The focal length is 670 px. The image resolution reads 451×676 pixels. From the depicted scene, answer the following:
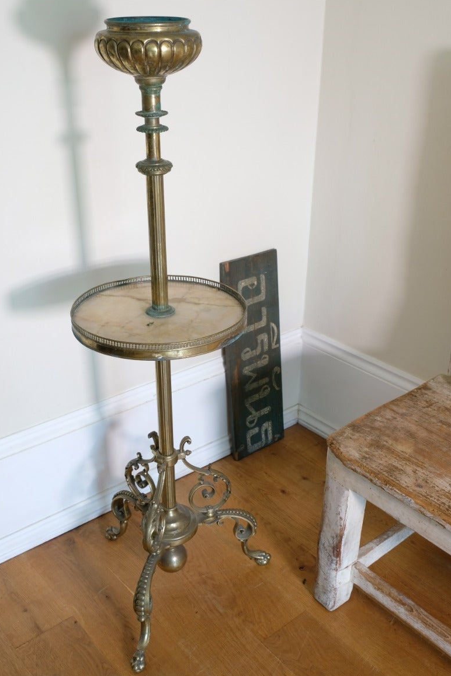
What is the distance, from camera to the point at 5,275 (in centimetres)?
164

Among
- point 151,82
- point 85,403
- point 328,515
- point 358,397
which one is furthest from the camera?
point 358,397

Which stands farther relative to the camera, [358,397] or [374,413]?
[358,397]

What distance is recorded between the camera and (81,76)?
5.24 feet

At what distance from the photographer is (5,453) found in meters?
1.78

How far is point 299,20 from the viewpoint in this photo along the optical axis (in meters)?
1.97

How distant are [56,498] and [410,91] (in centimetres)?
151

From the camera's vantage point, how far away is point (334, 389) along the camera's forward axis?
2.34 m

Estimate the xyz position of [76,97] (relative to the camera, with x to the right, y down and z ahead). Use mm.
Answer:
(-357, -577, 1608)

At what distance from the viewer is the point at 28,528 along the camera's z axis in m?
1.90

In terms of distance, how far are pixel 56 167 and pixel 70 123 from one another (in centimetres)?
11

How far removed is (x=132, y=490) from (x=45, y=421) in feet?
1.01

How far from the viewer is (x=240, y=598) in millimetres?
1769

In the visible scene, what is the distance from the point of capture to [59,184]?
166cm

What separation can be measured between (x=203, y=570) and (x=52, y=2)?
1.48 metres

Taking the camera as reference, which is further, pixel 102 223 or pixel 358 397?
pixel 358 397

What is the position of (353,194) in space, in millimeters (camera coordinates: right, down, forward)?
(398, -447, 2087)

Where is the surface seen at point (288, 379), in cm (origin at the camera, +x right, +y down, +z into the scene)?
(23, 15, 244)

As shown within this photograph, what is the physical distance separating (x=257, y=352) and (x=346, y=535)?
2.60ft

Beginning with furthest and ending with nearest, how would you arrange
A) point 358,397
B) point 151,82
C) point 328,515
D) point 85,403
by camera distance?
point 358,397 > point 85,403 > point 328,515 > point 151,82

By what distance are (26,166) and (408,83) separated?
3.43ft

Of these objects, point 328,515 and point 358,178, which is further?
point 358,178

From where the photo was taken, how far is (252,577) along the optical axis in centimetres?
183
